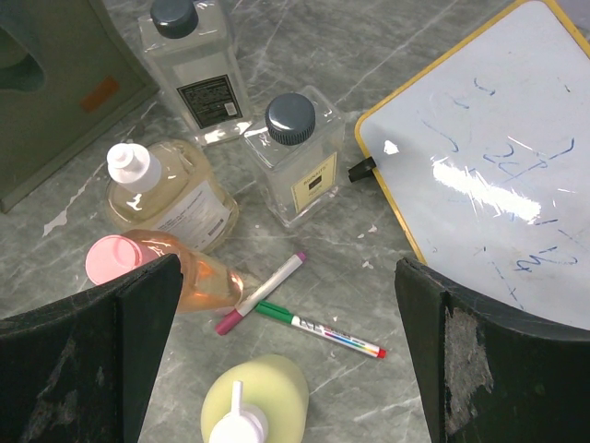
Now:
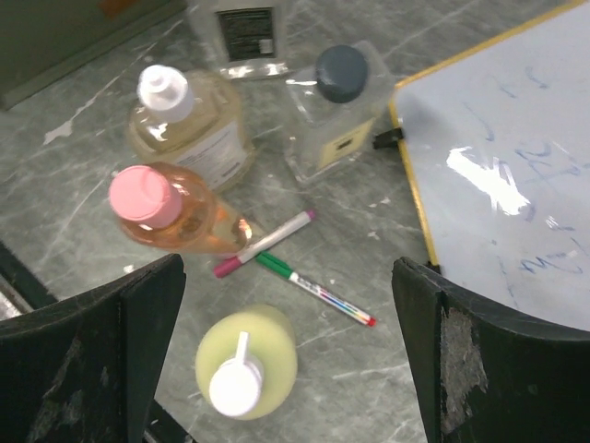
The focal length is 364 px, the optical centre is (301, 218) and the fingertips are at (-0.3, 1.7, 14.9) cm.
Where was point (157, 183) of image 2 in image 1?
[129, 249]
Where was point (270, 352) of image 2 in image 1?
[273, 400]
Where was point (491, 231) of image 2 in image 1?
[479, 237]
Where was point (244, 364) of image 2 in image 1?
[241, 415]
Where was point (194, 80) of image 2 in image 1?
[163, 151]
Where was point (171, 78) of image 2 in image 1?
[134, 152]
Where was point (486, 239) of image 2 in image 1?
[476, 247]
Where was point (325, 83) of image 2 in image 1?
[277, 129]
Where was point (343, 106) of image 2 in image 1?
[298, 147]
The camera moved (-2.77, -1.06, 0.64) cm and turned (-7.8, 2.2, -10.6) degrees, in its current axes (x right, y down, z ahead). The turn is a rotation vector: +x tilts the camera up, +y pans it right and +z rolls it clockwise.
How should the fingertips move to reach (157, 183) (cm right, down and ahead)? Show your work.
Same point in image 1: (129, 249)
Lens distortion: small
With the camera's turn undone = (129, 249) rotated by (7.8, -2.2, 10.6) degrees = (113, 166)
Disparity in x = 113 - 157 = -44 px
Pixels from centre = 113 - 301 = -188 px
Depth = (focal length · move right - pixels from centre · move ahead) / disparity = (364 · (-2.77) - (-188) · 0.64) / (-44) = (-1008.28 - (-120.32)) / (-44) = -887.96 / (-44) = 20.2 cm
Right of the camera = (x - centre x) · depth / focal length = (157 - 301) · 20.2 / 364 = -8.0 cm
Down from the camera = (y - centre y) · depth / focal length = (183 - 218) · 20.2 / 364 = -1.9 cm
Offset = (right, down, depth) - fingertips = (-8.0, -1.9, 20.2) - (-0.3, 1.7, 14.9) = (-7.7, -3.6, 5.3) cm
Between the fingers? no
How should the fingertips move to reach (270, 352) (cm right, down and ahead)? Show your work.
Same point in image 1: (273, 400)
Lens distortion: small
With the camera's turn undone = (273, 400) rotated by (7.8, -2.2, 10.6) degrees = (234, 334)
Disparity in x = 234 - 270 = -36 px
Pixels from centre = 234 - 301 = -67 px
Depth = (focal length · move right - pixels from centre · move ahead) / disparity = (364 · (-2.77) - (-67) · 0.64) / (-36) = (-1008.28 - (-42.88)) / (-36) = -965.4 / (-36) = 26.8 cm
Right of the camera = (x - centre x) · depth / focal length = (270 - 301) · 26.8 / 364 = -2.3 cm
Down from the camera = (y - centre y) · depth / focal length = (352 - 218) · 26.8 / 364 = 9.9 cm
Offset = (right, down, depth) - fingertips = (-2.3, 9.9, 26.8) - (-0.3, 1.7, 14.9) = (-2.0, 8.2, 11.9) cm
Between the fingers? no
